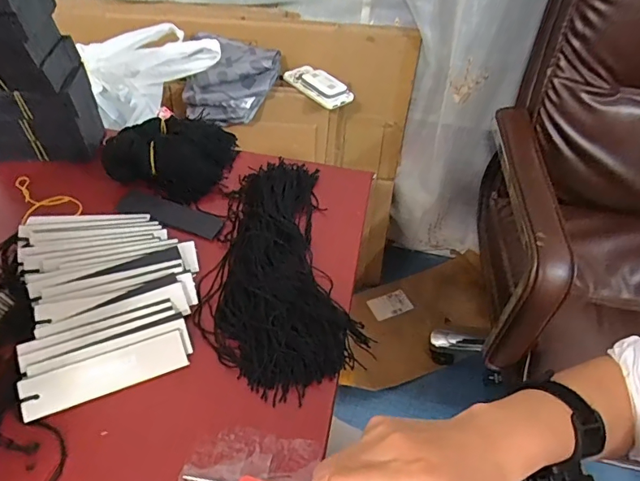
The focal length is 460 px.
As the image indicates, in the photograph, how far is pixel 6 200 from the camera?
58.0cm

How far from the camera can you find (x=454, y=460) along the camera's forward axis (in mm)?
254

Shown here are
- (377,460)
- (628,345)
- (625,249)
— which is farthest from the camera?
(625,249)

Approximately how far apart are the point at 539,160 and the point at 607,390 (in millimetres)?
621

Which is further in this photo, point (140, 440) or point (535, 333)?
point (535, 333)

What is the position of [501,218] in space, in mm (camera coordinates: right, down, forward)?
(380, -47, 954)

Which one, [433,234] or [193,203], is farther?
[433,234]

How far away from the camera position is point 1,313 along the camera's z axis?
40.4cm

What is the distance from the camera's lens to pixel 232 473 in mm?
335

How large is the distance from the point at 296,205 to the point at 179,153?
0.526ft

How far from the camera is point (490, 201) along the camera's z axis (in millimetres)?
1022

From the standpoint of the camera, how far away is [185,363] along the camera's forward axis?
39.3 centimetres

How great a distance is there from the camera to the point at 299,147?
1045 mm

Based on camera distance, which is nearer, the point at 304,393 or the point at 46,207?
the point at 304,393

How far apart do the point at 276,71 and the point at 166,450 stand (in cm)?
85.0

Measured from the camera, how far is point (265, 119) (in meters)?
1.043

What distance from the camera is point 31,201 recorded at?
525 millimetres

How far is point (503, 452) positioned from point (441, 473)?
61 mm

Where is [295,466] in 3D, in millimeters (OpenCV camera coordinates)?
(-19, 171, 343)

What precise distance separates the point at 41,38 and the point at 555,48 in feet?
2.538

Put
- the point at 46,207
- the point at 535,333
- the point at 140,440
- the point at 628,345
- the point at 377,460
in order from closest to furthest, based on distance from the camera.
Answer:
the point at 377,460 → the point at 140,440 → the point at 628,345 → the point at 46,207 → the point at 535,333

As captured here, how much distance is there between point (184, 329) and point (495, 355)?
0.589 meters

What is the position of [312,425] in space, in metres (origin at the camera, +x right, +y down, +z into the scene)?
(-0.006, 0.149, 0.366)
